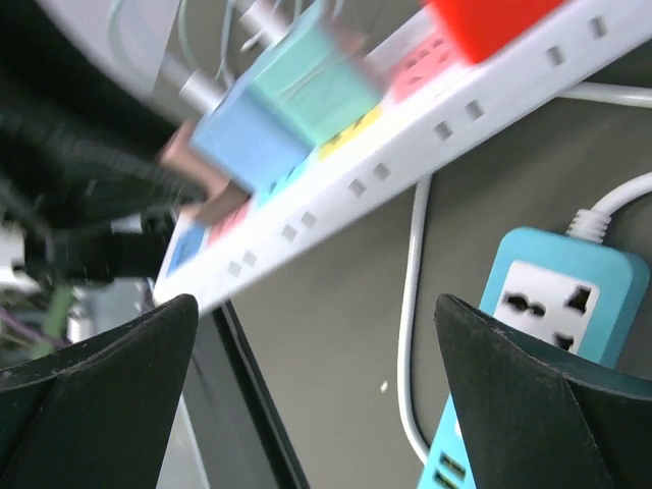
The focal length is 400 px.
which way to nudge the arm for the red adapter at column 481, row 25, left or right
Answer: Right
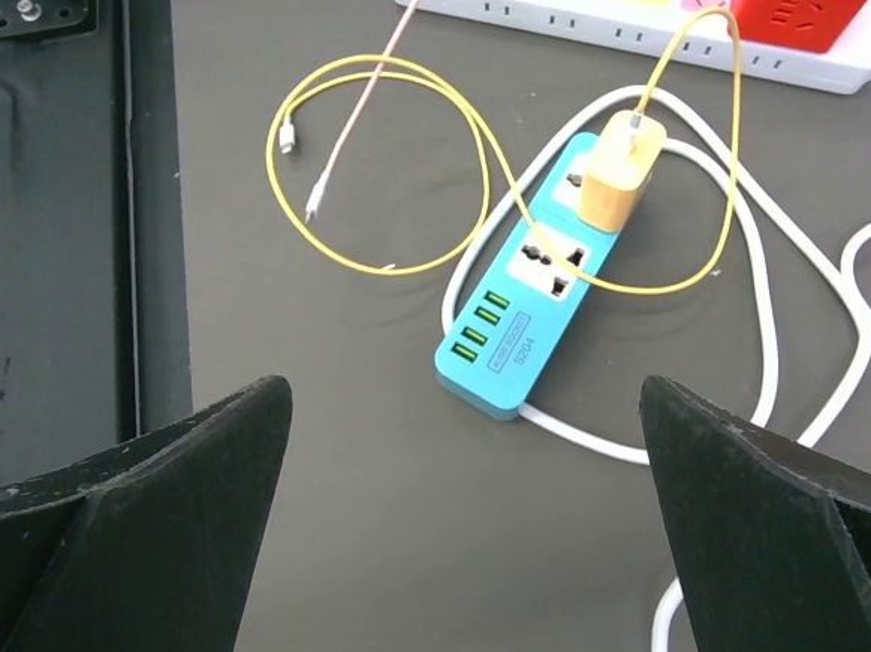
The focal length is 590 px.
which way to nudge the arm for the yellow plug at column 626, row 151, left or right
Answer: Right
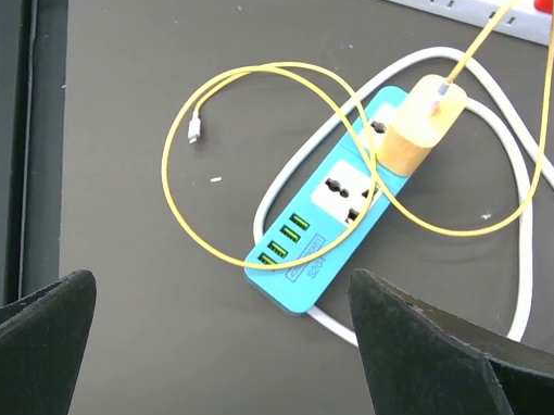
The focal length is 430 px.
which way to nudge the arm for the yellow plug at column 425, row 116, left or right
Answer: Right
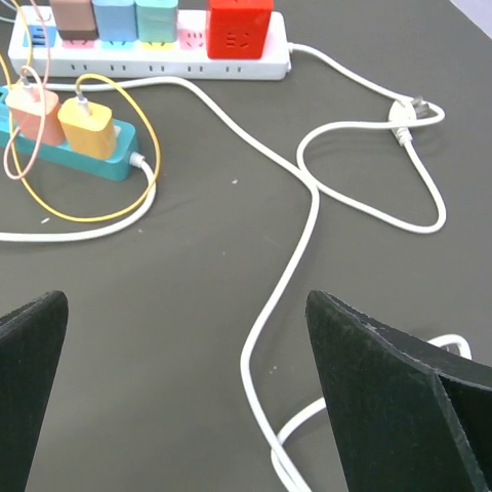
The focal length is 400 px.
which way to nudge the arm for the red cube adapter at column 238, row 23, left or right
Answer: Right
